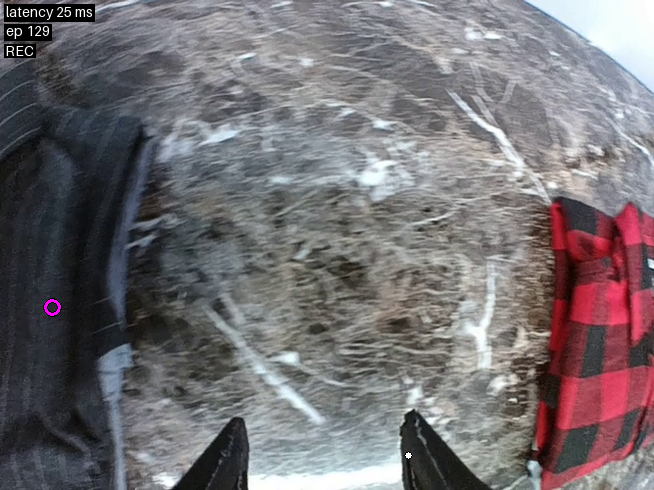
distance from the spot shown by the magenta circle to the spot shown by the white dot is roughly 0.128 m
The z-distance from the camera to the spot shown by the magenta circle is 0.101 m.
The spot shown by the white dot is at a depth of 0.083 m.
